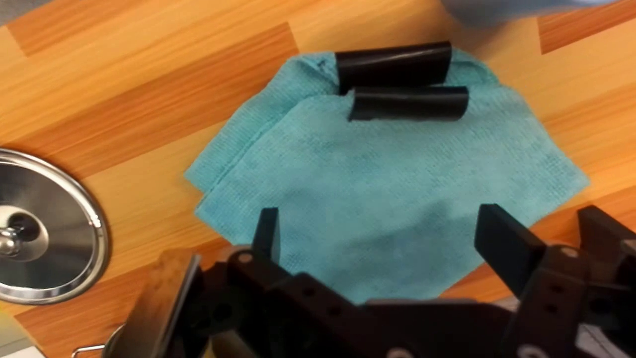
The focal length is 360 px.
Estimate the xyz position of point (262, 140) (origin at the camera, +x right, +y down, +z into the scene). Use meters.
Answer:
(-0.029, -0.021, 0.190)

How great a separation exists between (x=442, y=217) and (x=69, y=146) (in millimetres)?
217

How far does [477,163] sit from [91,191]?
0.724ft

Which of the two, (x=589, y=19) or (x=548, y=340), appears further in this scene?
(x=589, y=19)

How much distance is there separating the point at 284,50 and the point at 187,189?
0.100 m

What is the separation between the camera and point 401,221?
0.690ft

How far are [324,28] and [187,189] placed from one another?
4.83 inches

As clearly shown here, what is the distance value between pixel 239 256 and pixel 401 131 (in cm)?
11.5

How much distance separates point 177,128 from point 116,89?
37mm

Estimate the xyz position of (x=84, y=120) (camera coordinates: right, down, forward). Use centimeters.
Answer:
(-13.1, -3.4, 20.4)

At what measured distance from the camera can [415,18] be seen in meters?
0.189

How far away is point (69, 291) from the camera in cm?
22.9

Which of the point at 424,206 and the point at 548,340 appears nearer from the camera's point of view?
the point at 548,340

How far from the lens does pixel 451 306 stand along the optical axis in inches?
3.72

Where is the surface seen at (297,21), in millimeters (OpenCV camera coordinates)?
(-10, -81, 186)

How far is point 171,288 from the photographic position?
98mm

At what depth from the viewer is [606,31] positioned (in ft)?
0.606

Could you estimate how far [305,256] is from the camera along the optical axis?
217 mm

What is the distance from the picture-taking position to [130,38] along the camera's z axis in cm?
18.8

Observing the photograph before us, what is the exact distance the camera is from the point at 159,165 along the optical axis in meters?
0.217

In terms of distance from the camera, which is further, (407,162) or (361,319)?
(407,162)

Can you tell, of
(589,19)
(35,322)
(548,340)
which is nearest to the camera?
(548,340)

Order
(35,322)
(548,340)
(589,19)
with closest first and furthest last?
1. (548,340)
2. (589,19)
3. (35,322)
